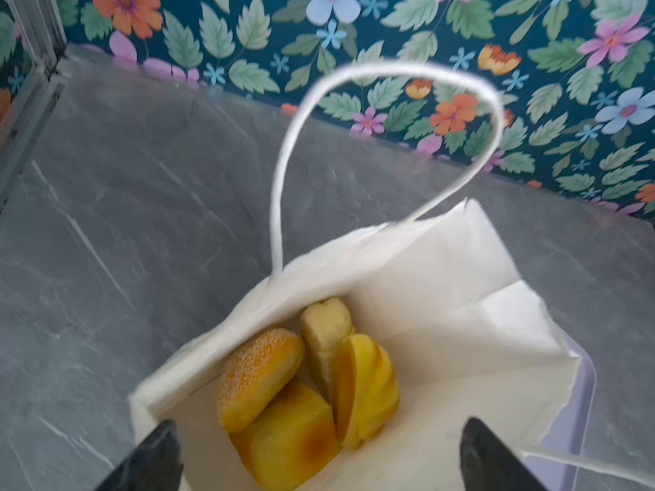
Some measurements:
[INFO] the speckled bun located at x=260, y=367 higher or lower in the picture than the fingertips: higher
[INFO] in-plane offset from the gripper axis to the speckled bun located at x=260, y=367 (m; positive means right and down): [-0.05, 0.14]
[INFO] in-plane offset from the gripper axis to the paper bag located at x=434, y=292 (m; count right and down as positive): [0.09, 0.07]
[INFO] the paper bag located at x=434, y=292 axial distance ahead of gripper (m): 0.16
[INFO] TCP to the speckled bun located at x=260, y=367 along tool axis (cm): 17
